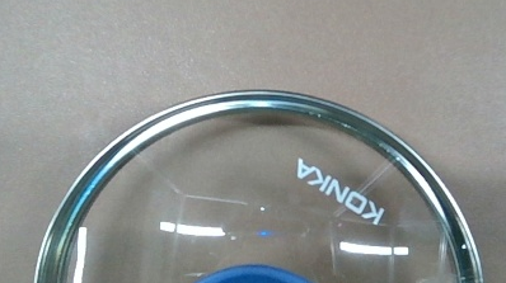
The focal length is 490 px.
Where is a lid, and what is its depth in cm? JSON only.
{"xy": [289, 183], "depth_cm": 20.6}
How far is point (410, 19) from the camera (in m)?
0.215
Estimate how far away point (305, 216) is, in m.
0.207
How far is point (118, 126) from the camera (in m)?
0.218
